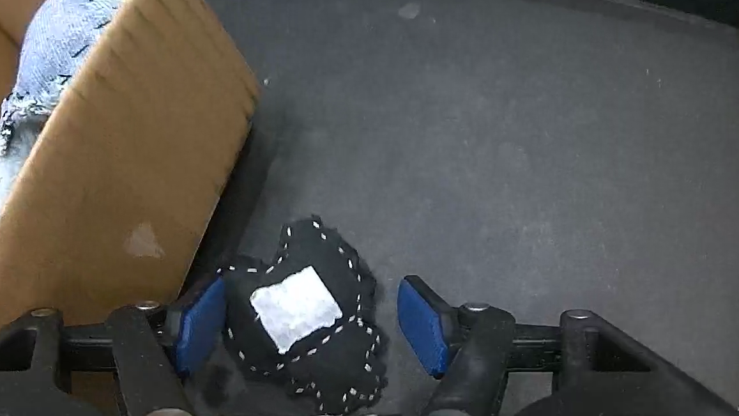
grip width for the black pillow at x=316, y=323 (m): 0.053
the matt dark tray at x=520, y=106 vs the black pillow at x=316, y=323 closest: black pillow
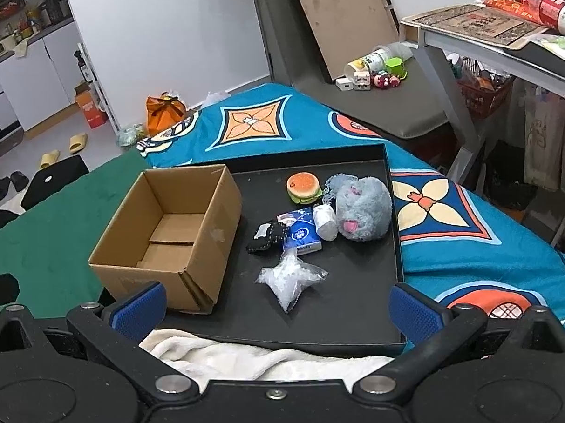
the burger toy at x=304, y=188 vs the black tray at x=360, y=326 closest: black tray
